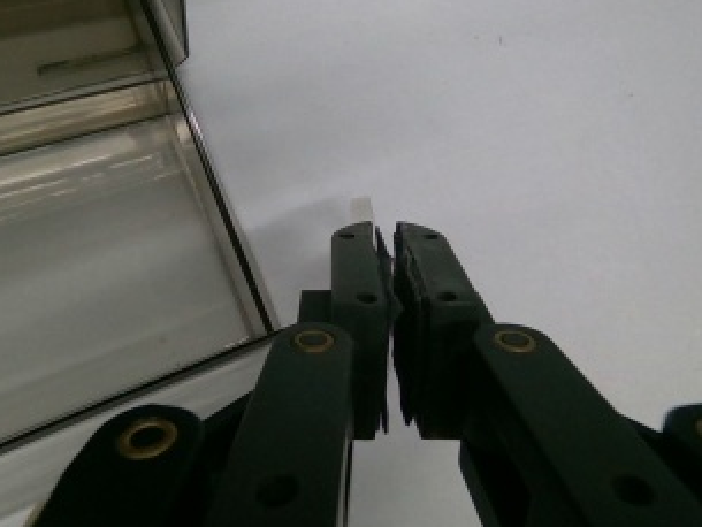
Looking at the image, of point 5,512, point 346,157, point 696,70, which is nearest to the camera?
point 5,512

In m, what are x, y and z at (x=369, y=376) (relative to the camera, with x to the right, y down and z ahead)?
(0.003, 0.019, 0.083)

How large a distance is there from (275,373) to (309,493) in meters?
0.020

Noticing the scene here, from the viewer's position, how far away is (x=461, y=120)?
16.0 cm

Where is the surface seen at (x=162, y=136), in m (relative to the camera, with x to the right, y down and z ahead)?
(-0.051, -0.034, 0.133)

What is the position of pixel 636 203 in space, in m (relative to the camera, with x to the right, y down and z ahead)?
(0.099, -0.021, 0.173)

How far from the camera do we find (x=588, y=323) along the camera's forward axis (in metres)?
0.157

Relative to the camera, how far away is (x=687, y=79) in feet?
0.633

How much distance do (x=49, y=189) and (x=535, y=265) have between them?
0.138 metres

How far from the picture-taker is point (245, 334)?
0.128 metres

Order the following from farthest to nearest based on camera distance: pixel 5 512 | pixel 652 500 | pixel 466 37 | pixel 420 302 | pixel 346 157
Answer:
pixel 466 37, pixel 346 157, pixel 5 512, pixel 420 302, pixel 652 500

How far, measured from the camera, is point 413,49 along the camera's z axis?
0.161 metres

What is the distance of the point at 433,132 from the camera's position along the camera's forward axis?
15.6 centimetres

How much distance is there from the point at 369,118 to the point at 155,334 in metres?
0.086

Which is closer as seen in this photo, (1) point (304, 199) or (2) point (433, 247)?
(2) point (433, 247)

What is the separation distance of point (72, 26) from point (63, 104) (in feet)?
0.076

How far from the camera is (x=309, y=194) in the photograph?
0.461 ft

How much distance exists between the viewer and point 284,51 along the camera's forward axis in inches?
5.82

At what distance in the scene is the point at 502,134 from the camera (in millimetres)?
163

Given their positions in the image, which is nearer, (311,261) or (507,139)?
(311,261)

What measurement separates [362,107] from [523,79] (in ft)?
0.200

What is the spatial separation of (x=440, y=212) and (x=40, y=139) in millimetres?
110

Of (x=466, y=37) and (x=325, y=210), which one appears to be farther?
(x=466, y=37)
